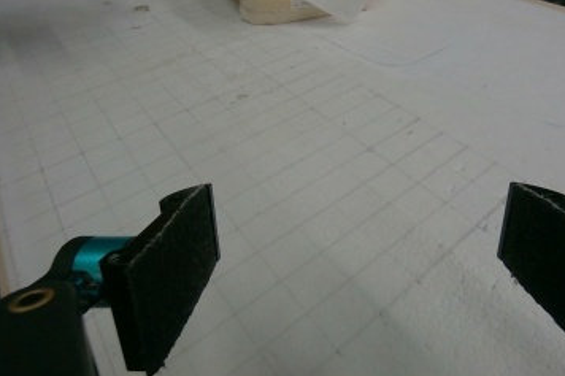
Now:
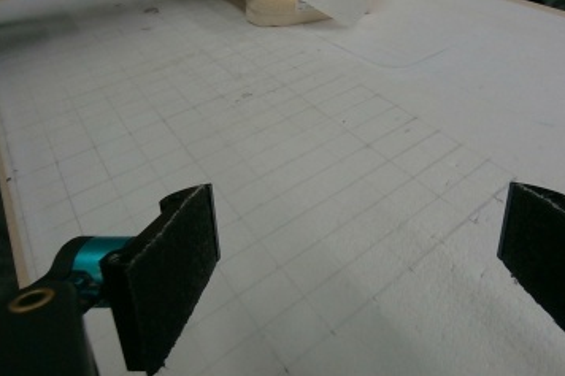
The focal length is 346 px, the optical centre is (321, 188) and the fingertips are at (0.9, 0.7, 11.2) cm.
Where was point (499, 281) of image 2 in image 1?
[510, 293]
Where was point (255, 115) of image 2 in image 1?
[252, 118]
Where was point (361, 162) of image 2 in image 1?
[363, 167]
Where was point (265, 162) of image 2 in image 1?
[263, 167]
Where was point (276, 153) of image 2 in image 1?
[274, 157]
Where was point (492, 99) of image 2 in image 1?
[496, 98]
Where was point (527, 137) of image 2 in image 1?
[534, 138]
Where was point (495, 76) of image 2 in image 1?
[499, 75]
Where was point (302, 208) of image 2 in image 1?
[303, 217]
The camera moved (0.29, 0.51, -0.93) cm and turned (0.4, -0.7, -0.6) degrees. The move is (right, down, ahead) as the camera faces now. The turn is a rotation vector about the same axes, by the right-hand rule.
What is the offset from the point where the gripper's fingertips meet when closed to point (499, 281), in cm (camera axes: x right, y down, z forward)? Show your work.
In image 1: (510, 293)
Lens distortion: small
Corrected for the turn = (510, 293) rotated by (-0.4, 0.7, 0.6) degrees = (515, 298)
Disparity in y = 298 − 281 = 17 px
Pixels from centre = 298 − 188 = 110 px
Depth = (focal length × move down − pixels from centre × move ahead) / disparity = (346 × 0.51 − 110 × (-0.93)) / 17 = (176.46 − (-102.3)) / 17 = 278.76 / 17 = 16.4 cm
Right of the camera = (x − centre x) × depth / focal length = (499 − 321) × 16.4 / 346 = 8.4 cm
Down from the camera = (y − centre y) × depth / focal length = (281 − 188) × 16.4 / 346 = 4.4 cm
From the fingertips = (right, down, depth) − fingertips = (8.4, 4.4, 16.4) − (0.9, 0.7, 11.2) = (7.5, 3.7, 5.2) cm
If I closed now, would that point be between the fingertips? no
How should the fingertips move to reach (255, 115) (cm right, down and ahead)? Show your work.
In image 1: (252, 118)
Lens distortion: small
Corrected for the turn = (252, 118) rotated by (-0.4, 0.7, 0.6) degrees = (257, 120)
Disparity in y = 120 − 115 = 5 px, too small to triangulate
Depth by eye ≈ 25.1 cm
Right of the camera = (x − centre x) × depth / focal length = (255 − 321) × 25.1 / 346 = -4.8 cm
Down from the camera = (y − centre y) × depth / focal length = (115 − 188) × 25.1 / 346 = -5.3 cm
From the fingertips = (right, down, depth) − fingertips = (-4.8, -5.3, 25.1) − (0.9, 0.7, 11.2) = (-5.7, -6.0, 13.9) cm
If I closed now, would that point be between the fingertips? no
